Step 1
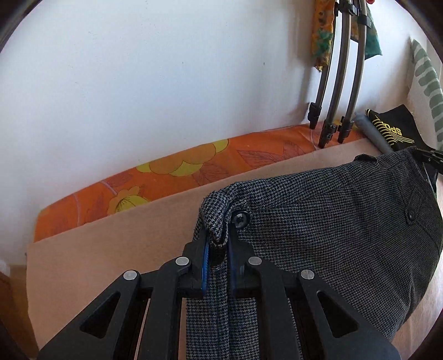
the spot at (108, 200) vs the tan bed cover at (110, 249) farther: The spot at (108, 200)
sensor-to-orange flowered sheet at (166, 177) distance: 241 mm
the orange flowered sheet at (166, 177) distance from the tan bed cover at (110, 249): 130 mm
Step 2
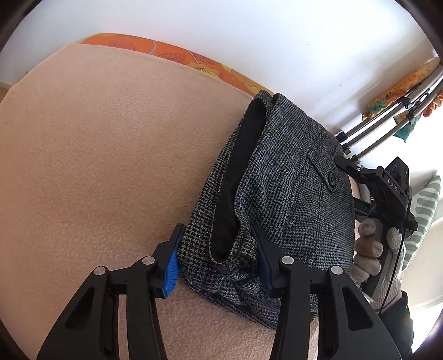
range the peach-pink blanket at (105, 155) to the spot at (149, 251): 88 mm
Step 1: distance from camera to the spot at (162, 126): 230 mm
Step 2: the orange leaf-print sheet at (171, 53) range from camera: 235 mm
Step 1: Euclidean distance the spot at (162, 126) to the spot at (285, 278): 236 mm
